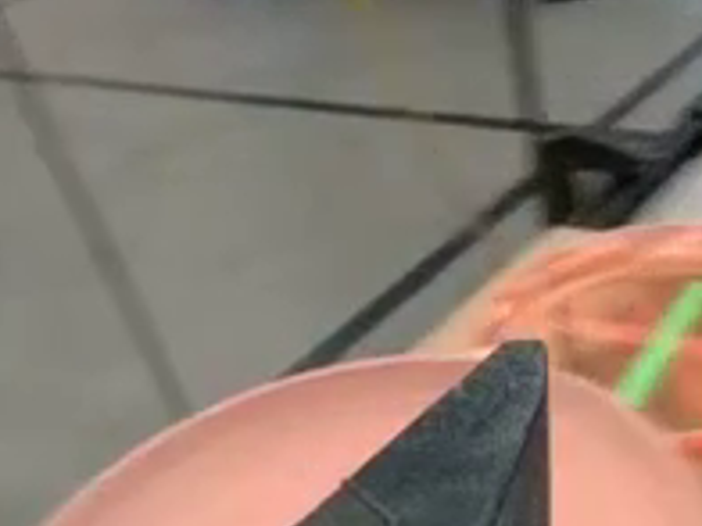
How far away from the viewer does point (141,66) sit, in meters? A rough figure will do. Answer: 4.2
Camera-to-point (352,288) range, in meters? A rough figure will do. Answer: 2.5
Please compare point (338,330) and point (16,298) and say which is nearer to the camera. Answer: point (338,330)
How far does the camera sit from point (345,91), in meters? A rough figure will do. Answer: 3.5
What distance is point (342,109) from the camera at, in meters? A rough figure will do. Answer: 3.4
